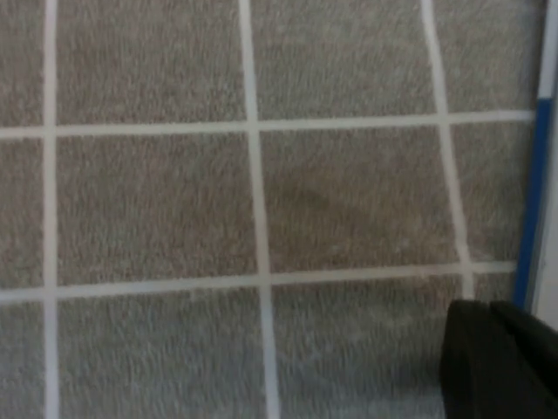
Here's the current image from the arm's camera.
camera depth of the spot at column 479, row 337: 9.6 cm
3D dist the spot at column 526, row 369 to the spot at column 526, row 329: 1.6 cm
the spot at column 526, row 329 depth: 9.9 cm
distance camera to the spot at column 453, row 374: 10.5 cm
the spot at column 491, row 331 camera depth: 9.8 cm
